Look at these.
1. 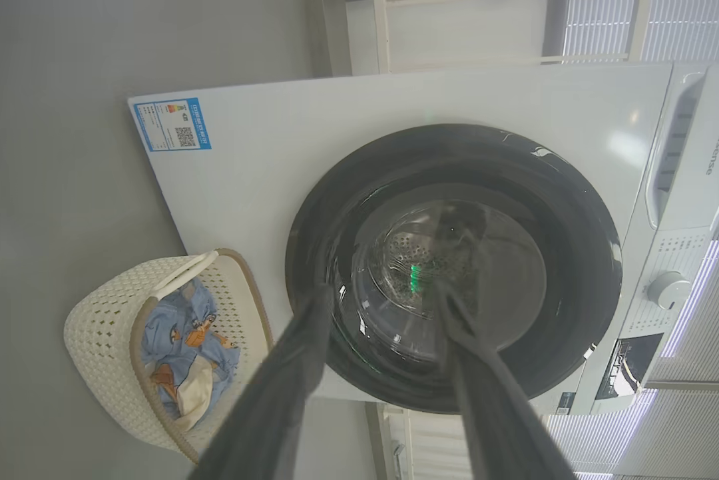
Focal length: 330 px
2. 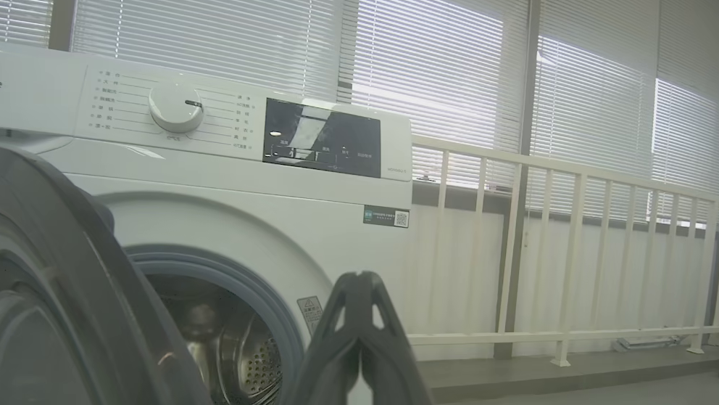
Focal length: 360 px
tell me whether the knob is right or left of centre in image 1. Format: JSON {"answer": "right"}
